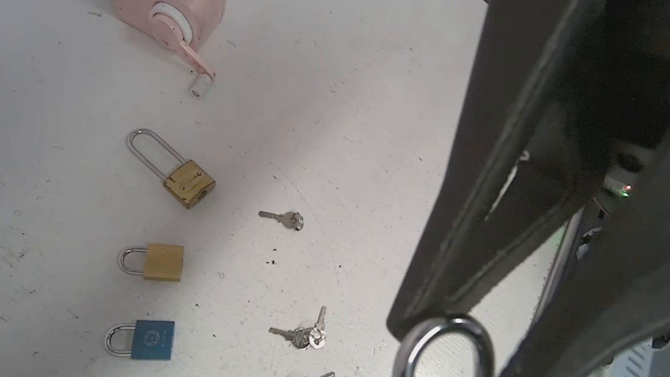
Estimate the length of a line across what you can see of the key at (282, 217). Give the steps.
Actual span ≈ 3.7 cm
Edge pixels: (259, 211), (303, 223)
Span in the image = √((303 - 259)² + (223 - 211)²) = 46 px
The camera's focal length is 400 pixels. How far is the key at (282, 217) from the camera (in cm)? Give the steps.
Depth = focal length · actual span / span in the image = 400 · 3.7 / 46 = 32.2 cm
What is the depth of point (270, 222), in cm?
33.3
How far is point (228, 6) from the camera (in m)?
0.401
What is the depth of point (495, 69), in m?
0.081
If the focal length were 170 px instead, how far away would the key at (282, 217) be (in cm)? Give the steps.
Depth = focal length · actual span / span in the image = 170 · 3.7 / 46 = 13.7 cm
